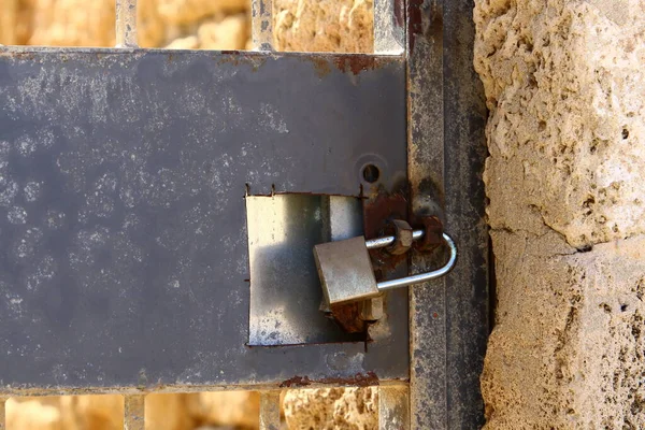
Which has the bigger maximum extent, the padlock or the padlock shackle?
the padlock
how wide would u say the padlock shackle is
1.3 in
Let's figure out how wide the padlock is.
1.6 in
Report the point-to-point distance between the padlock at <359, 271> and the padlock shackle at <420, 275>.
1.7 in
